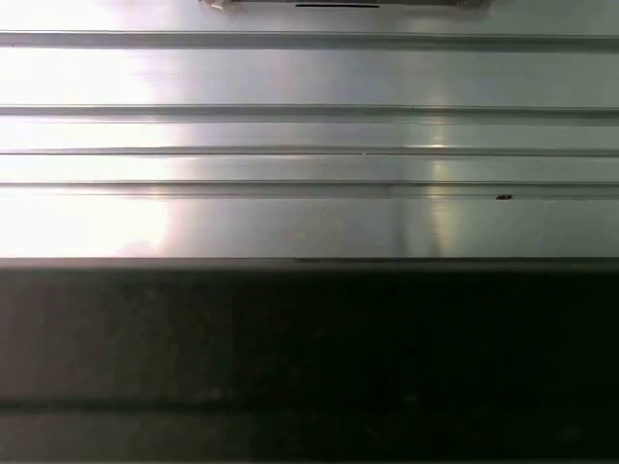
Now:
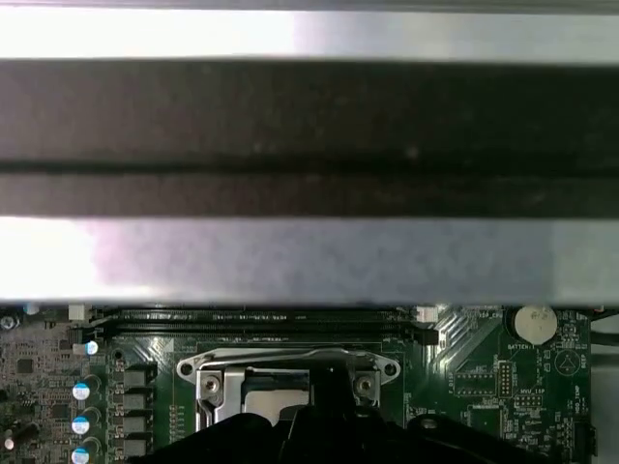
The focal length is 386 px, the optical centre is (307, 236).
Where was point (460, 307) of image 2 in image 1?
hidden
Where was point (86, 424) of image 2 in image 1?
out of view
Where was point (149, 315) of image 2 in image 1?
hidden
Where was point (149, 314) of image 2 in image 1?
hidden
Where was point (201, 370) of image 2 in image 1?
hidden
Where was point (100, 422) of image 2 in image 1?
out of view
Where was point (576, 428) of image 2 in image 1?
out of view
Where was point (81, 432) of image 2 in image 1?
out of view
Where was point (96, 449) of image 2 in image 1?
out of view
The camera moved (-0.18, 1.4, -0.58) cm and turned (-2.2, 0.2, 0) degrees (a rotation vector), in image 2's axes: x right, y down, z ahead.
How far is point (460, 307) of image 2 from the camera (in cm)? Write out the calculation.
In image 1: hidden, so can't triangulate
Depth by eye ≈ 17.9 cm
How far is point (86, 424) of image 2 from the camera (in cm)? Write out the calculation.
In image 1: out of view, so can't triangulate
Depth by eye ≈ 16.7 cm
